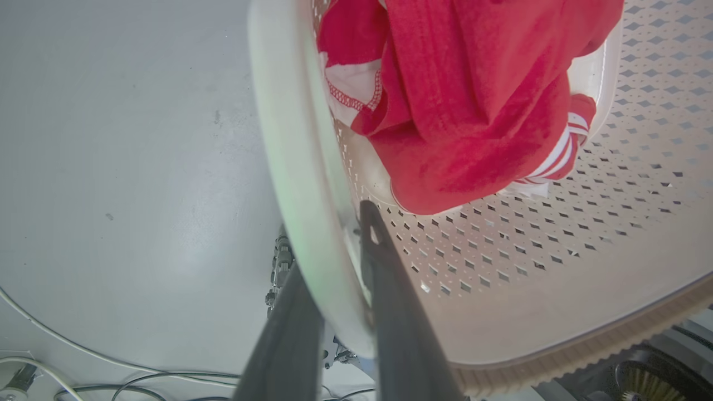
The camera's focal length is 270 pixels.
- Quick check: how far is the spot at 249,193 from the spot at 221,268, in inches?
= 6.3
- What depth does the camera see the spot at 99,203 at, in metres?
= 0.433
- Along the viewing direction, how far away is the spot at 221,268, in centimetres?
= 51.0
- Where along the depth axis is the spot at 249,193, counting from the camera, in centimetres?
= 47.4
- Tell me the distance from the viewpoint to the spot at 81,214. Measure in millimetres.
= 433
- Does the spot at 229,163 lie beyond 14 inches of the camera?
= yep
